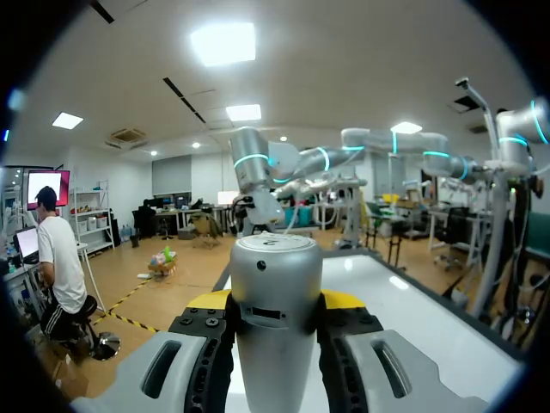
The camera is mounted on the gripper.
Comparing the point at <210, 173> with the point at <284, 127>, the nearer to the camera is the point at <284, 127>.
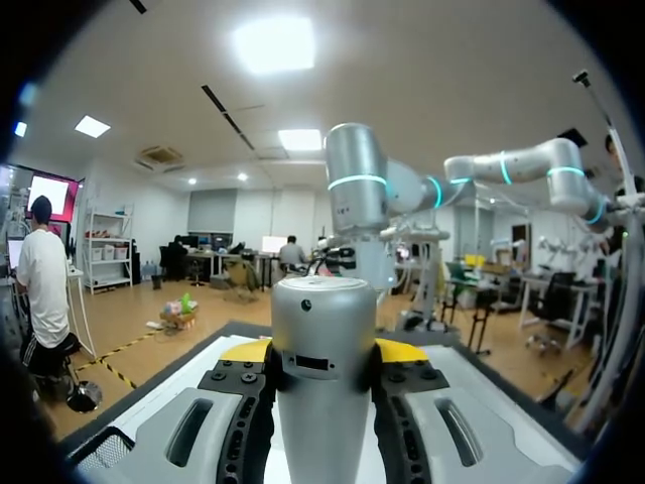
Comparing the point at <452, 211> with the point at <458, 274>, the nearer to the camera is the point at <458, 274>.
